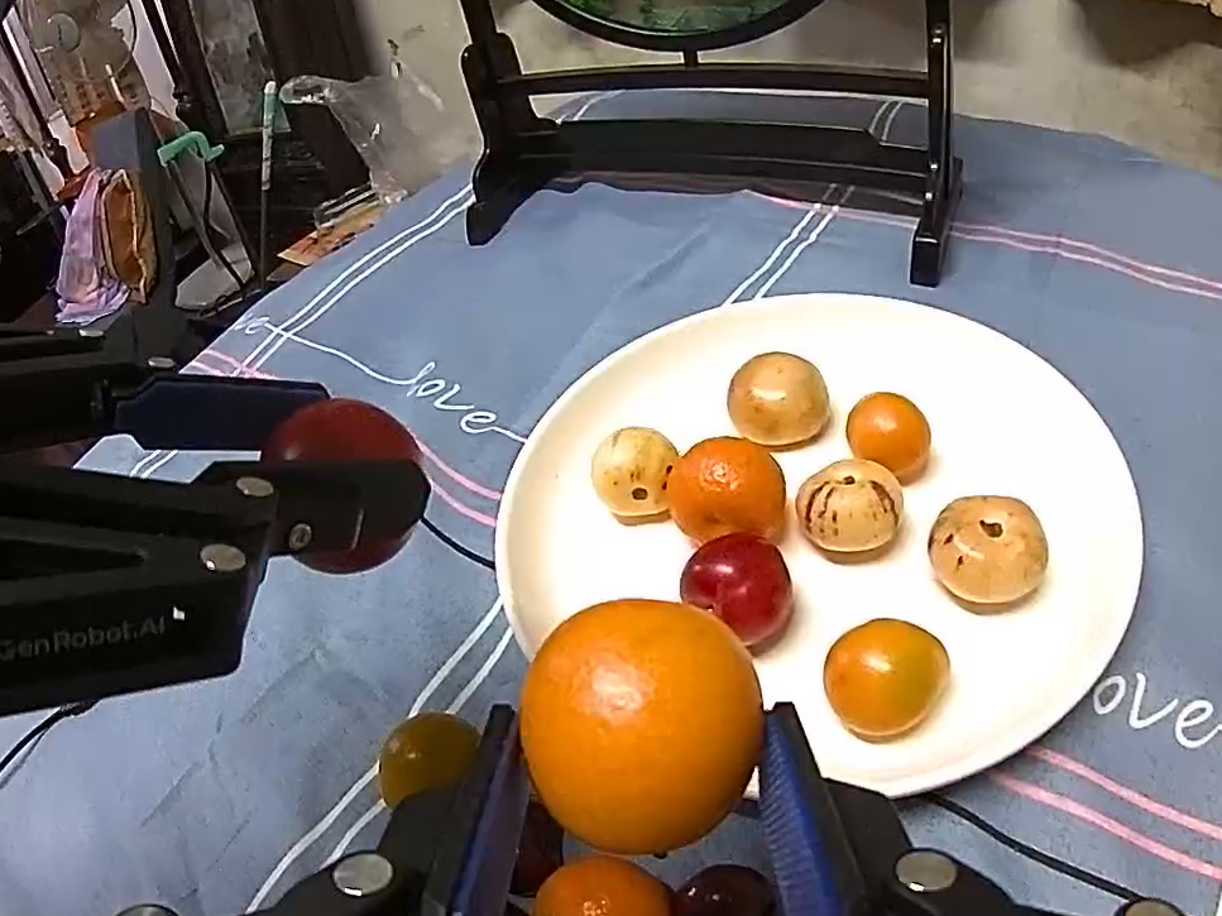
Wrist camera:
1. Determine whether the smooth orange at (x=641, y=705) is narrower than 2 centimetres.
No
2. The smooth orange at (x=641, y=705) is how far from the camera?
10.1 centimetres
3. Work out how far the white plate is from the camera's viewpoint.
31.4 centimetres
